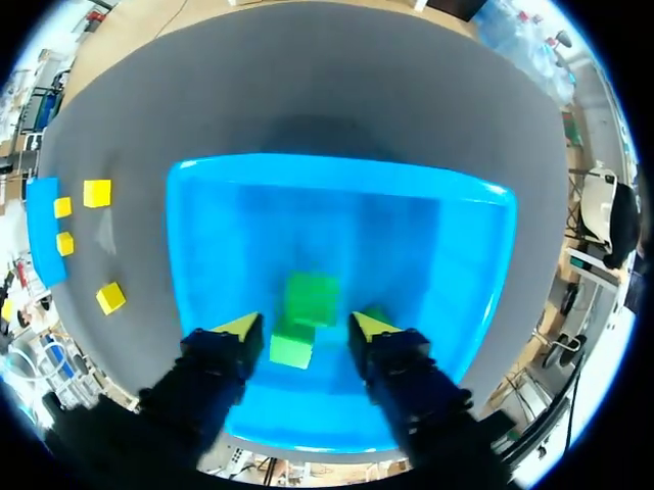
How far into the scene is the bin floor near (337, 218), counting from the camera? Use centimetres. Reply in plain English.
The bin floor near (337, 218) has a depth from the camera of 14.4 centimeters.

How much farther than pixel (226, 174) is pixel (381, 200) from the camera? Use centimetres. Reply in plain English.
Along the optical axis, pixel (381, 200) lies beyond pixel (226, 174) by 5.9 centimeters.

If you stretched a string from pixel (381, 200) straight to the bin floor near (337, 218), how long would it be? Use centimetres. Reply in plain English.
The 3D distance between pixel (381, 200) and the bin floor near (337, 218) comes to 3.2 centimeters.

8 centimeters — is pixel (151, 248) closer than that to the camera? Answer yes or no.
No

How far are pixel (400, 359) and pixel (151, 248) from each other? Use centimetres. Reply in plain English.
Pixel (400, 359) and pixel (151, 248) sit about 22.5 centimeters from each other.

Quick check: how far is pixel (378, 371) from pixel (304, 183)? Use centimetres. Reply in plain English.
The segment joining pixel (378, 371) and pixel (304, 183) has a length of 7.8 centimeters.

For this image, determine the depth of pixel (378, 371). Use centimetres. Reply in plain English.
From the lens, pixel (378, 371) is about 7.0 centimeters away.

